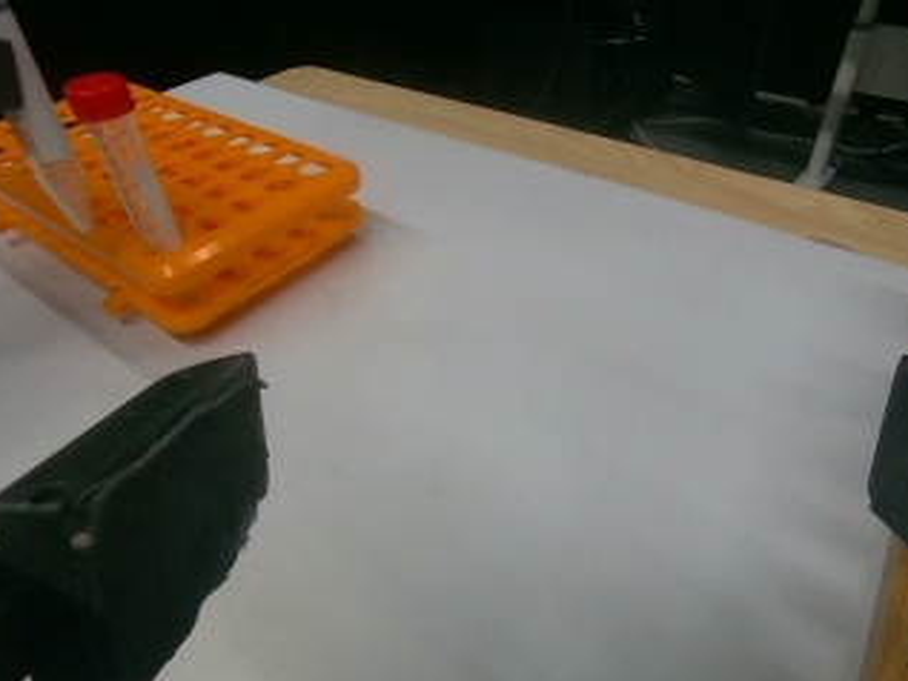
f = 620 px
Turning the photo upside down by spinning it 180 degrees, on which side would the orange rack at [256, 190] appear, right or left?

right

In which direction, right or left, would the orange rack at [256, 190] travel across the frame if it were brought toward the middle?

right

